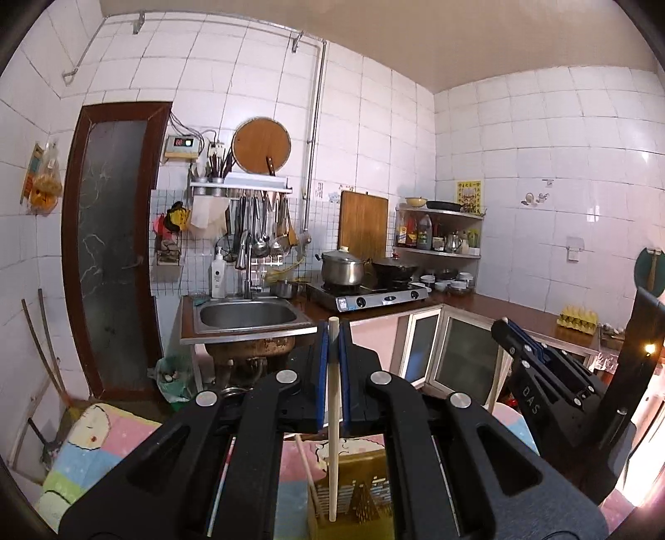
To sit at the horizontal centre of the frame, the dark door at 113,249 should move right.
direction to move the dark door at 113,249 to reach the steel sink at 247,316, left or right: right
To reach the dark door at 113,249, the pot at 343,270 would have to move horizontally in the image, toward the left.
